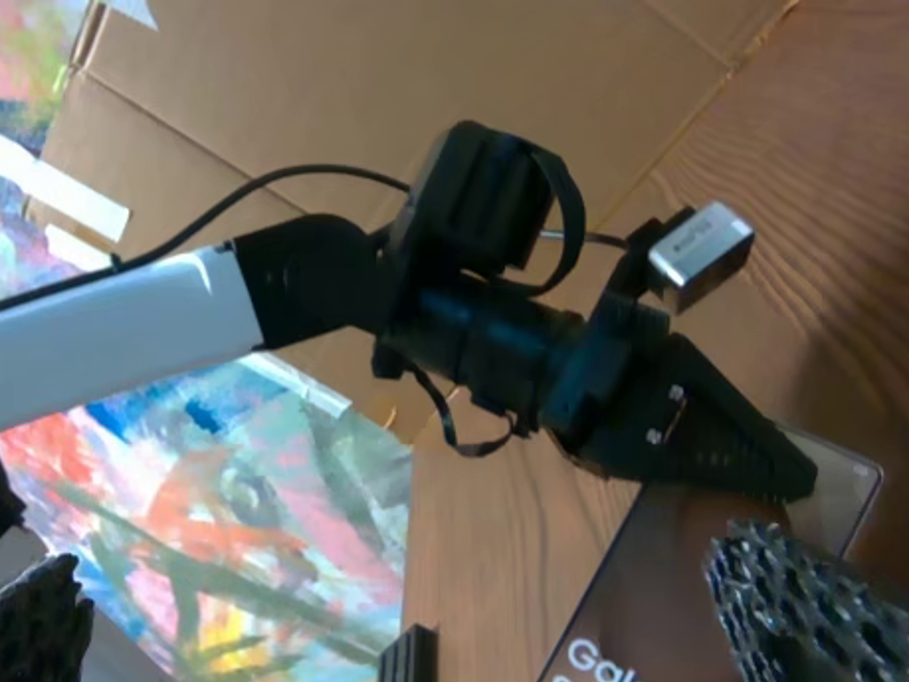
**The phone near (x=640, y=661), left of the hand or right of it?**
Right!

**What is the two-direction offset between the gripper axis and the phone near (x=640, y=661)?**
Move 0.111 metres right and 0.155 metres down.

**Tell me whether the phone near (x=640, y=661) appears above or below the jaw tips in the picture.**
In the picture, the phone near (x=640, y=661) is below the jaw tips.

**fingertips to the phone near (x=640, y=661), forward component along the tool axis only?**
0.117 metres more.

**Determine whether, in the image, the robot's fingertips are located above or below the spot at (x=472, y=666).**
The robot's fingertips appear above the spot at (x=472, y=666) in the image.

